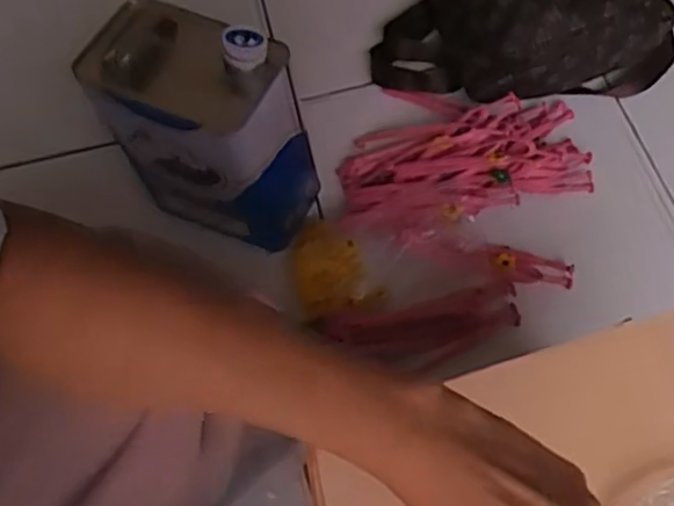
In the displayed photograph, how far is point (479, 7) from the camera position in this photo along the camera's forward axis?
2.609ft

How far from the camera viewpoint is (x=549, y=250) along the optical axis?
78.3 cm

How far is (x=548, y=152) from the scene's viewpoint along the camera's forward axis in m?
0.791

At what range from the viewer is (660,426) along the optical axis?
47.7 cm

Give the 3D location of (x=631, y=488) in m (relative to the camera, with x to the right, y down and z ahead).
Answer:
(0.191, 0.149, 0.467)

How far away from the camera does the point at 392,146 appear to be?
83.4 cm

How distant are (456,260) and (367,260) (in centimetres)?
9.4

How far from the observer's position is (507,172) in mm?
790

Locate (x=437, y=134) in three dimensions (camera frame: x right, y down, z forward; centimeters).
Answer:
(11.6, -13.4, 80.7)

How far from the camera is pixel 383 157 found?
2.716 ft

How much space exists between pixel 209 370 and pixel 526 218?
1.748ft

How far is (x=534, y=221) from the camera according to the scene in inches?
31.21

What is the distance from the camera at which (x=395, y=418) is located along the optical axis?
0.320 metres

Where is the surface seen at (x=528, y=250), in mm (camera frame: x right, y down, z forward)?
(212, -5, 784)
